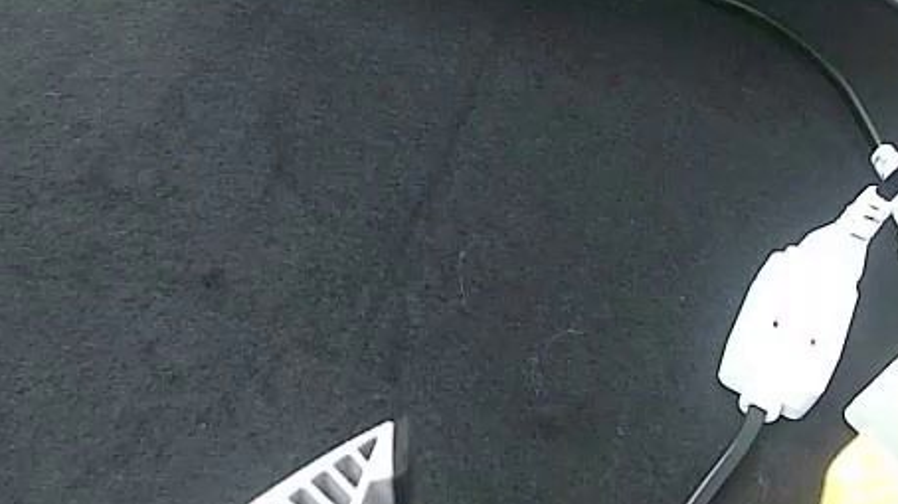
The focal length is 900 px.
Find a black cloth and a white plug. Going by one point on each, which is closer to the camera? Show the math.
Black cloth: at (260, 143), depth ≈ 29.8 cm
White plug: at (792, 327), depth ≈ 25.6 cm
Compare the depths: 25.6 < 29.8
Closer: white plug
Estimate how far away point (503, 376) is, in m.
0.260
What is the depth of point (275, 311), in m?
0.263
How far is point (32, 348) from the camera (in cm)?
24.8
